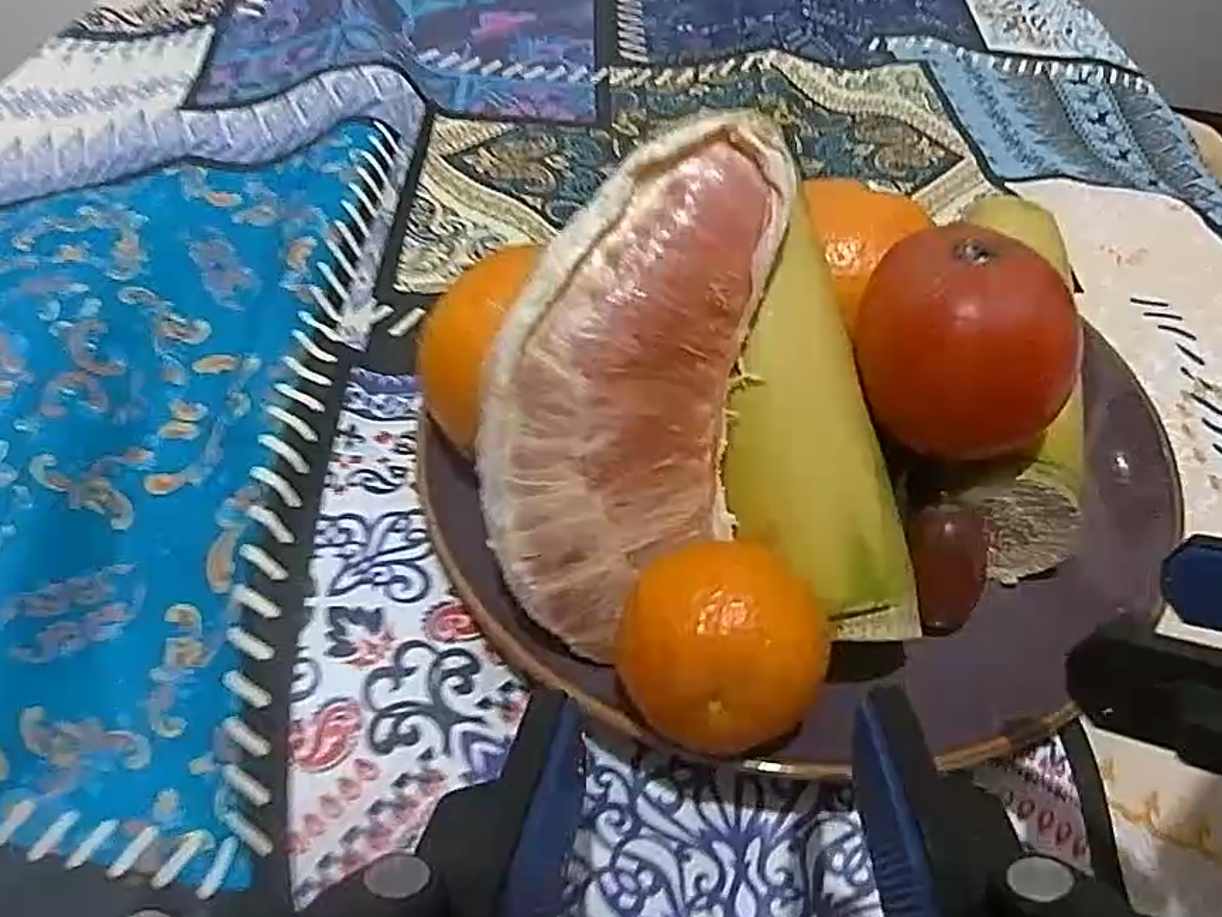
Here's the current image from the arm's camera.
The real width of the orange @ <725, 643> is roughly 3.5 centimetres.
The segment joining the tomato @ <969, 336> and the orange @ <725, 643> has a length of 7.2 centimetres.
